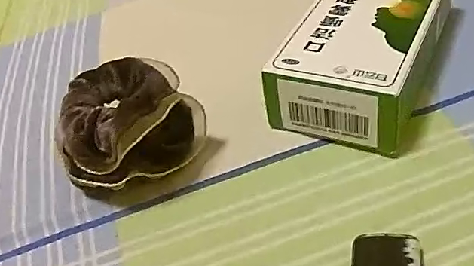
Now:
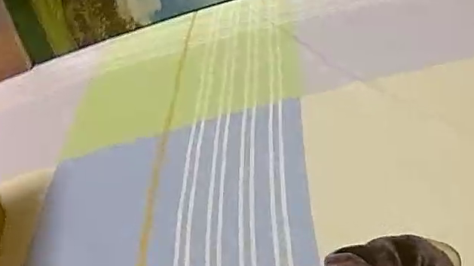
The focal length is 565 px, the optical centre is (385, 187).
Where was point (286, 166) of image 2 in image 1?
[85, 61]
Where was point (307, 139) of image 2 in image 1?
[103, 41]
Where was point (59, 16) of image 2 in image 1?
out of view
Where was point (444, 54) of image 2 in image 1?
out of view
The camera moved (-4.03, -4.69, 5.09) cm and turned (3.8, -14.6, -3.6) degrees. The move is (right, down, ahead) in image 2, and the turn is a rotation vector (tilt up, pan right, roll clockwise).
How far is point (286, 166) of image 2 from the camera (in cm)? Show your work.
Same point in image 1: (85, 61)
Lens distortion: too large to triangulate
Estimated depth ~ 25.6 cm
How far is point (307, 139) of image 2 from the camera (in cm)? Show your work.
Same point in image 1: (103, 41)
Lens distortion: too large to triangulate
Estimated depth ~ 26.9 cm
